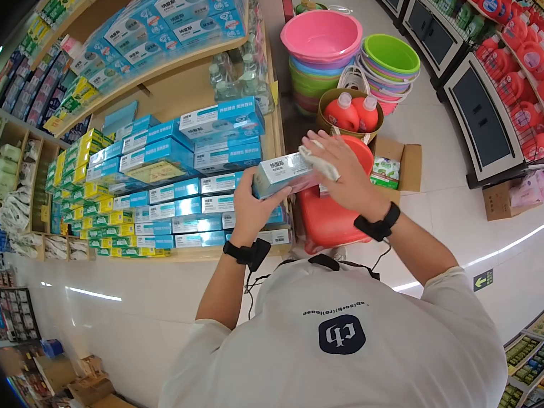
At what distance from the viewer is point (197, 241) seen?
679 mm

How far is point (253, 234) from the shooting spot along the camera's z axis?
406mm

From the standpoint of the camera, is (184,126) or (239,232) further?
(184,126)

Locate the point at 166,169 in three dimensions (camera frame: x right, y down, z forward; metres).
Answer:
(-0.275, -0.088, 0.519)

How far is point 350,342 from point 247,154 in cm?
46.2

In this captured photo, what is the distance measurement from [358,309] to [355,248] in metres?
1.18

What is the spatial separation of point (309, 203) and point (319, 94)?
677 mm

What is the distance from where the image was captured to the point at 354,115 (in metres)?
0.94

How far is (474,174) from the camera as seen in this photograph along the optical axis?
3.857ft

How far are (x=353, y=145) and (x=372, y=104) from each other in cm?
31.9

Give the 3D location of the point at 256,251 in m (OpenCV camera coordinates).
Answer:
(-0.033, 0.098, 0.449)

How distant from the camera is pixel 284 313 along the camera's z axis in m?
0.31

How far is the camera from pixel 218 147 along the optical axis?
1.861 ft

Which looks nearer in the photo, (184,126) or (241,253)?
(241,253)

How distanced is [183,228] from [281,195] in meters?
0.44

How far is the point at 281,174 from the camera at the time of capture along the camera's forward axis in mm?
355

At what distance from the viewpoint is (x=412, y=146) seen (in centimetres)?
111.2

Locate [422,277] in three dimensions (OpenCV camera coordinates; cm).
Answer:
(28.7, 14.5, 33.5)

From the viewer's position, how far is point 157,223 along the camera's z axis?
70.5 centimetres

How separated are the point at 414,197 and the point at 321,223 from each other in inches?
46.77
